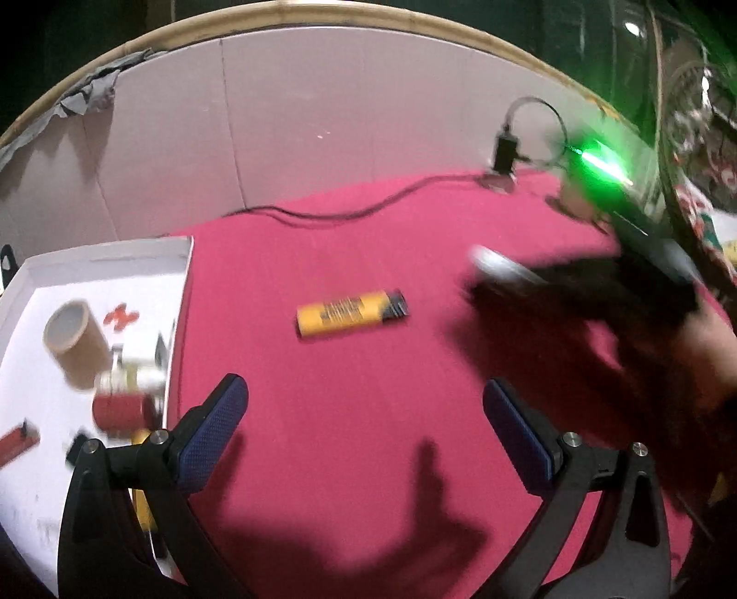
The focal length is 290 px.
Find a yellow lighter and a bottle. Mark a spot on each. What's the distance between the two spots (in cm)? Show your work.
Yellow lighter: at (351, 314), depth ≈ 20.1 cm
Bottle: at (500, 267), depth ≈ 19.6 cm
Gap across the image ≈ 11.6 cm
Depth gap = 20.1 − 19.6 = 0.5 cm
Distance = √(gap across the image² + depth gap²) = √(11.6² + 0.5²) = 11.6 cm
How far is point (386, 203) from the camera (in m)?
0.357
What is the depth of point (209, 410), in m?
0.081
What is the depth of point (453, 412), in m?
0.158
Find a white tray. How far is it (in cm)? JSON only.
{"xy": [181, 295], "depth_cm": 18.1}
